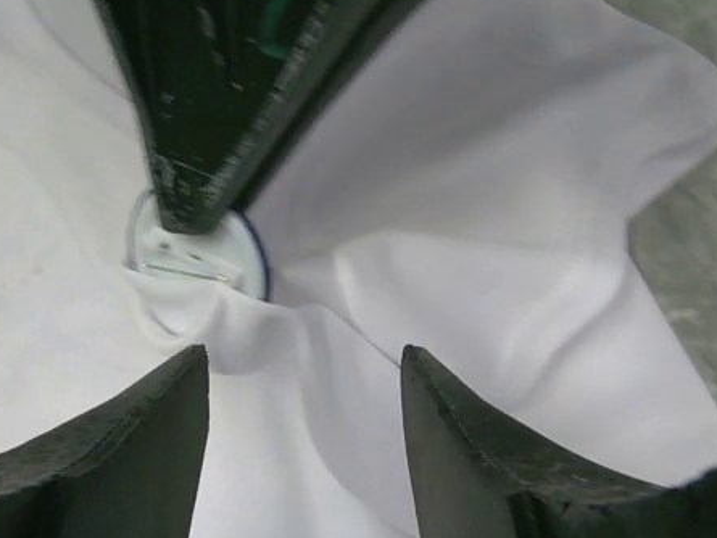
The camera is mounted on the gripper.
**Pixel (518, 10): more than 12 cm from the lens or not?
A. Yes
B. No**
A.

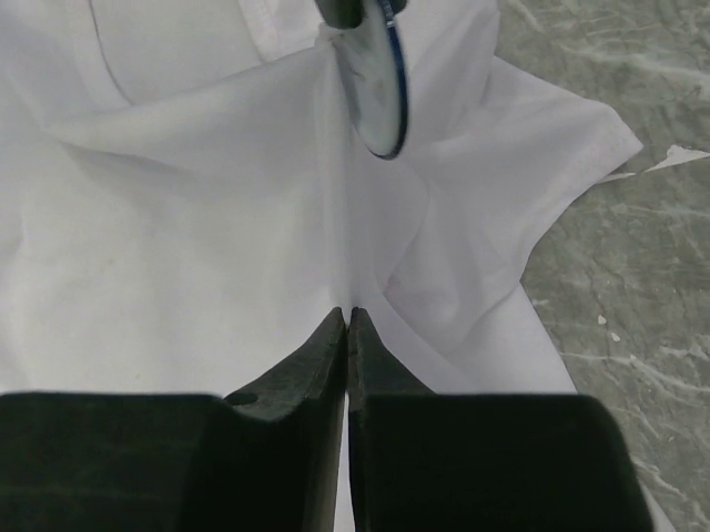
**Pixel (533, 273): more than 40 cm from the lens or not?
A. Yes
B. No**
B.

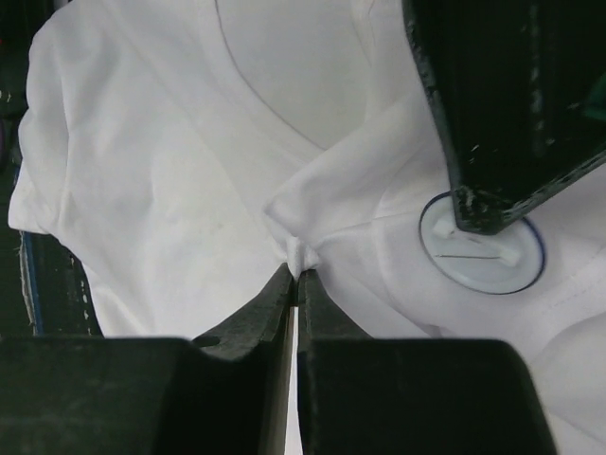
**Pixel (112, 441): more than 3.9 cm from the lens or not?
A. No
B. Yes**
A.

